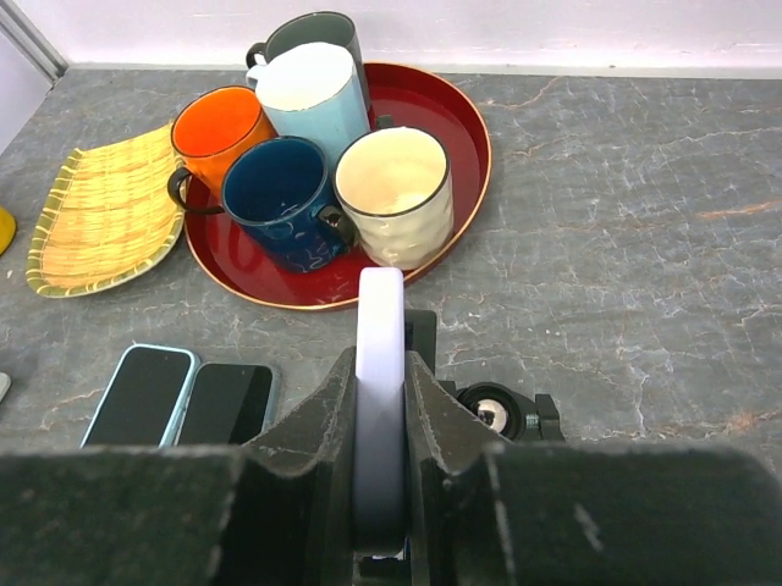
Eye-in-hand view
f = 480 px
Query: Moving sideways, through which edge could the phone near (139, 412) leave the frame after the shorter trip: right or left?
Result: Left.
Query: If the phone were shoved to the left across the picture, would it head toward the edge or the middle?
Result: The edge.
